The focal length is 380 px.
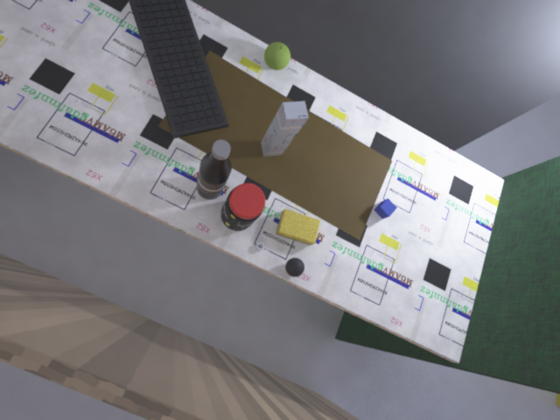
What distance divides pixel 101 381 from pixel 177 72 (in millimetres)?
694

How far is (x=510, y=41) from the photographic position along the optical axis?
98.5cm

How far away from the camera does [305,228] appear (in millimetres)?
862

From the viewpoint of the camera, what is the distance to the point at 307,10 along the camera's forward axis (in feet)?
3.79

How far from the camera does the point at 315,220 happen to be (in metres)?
0.87

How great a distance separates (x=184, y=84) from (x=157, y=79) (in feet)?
0.20

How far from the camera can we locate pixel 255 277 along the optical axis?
1.59m

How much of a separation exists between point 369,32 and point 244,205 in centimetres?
74.5

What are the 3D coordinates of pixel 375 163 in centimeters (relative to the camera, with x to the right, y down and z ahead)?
(24.8, -12.1, 98.1)

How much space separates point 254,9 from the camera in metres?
1.24

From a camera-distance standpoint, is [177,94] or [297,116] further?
[177,94]

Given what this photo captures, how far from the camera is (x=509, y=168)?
6.849ft

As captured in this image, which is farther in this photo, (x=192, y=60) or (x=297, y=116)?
(x=192, y=60)

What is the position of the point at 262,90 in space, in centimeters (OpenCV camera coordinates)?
(-4.5, -29.7, 94.3)

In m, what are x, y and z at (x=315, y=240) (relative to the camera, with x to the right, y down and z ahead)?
(0.080, 0.069, 0.862)

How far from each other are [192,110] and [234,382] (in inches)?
23.50

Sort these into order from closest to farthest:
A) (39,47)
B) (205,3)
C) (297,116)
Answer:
(297,116)
(39,47)
(205,3)

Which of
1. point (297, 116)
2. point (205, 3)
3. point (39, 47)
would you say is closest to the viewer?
point (297, 116)

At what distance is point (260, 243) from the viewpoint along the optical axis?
2.775 ft

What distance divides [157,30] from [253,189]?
47.2 cm

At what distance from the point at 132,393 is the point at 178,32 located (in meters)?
0.80

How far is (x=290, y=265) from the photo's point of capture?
82.3 centimetres
